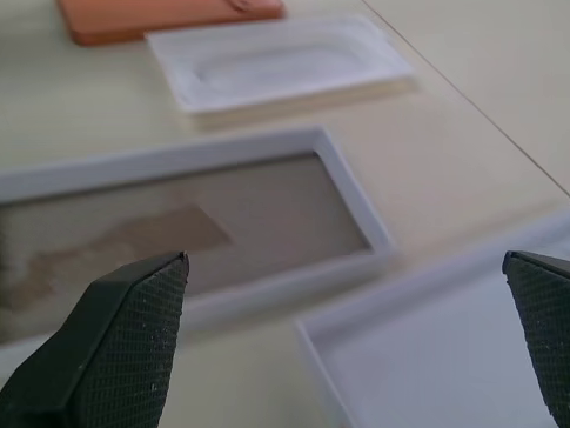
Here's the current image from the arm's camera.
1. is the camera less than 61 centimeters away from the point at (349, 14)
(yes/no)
yes
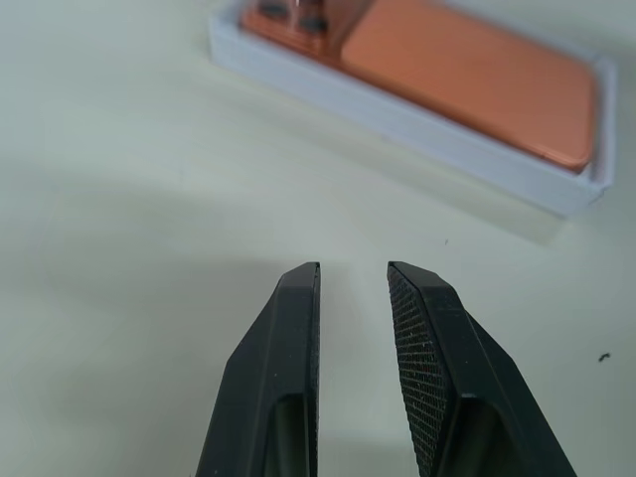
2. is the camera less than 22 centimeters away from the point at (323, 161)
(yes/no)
yes
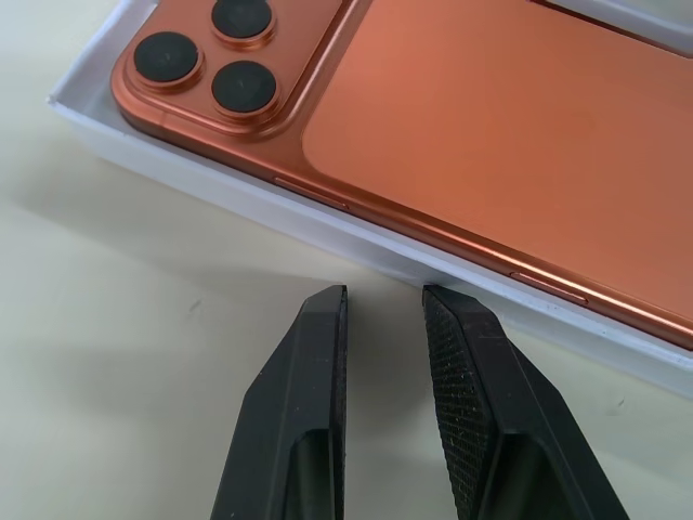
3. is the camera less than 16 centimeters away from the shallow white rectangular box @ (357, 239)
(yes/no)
yes
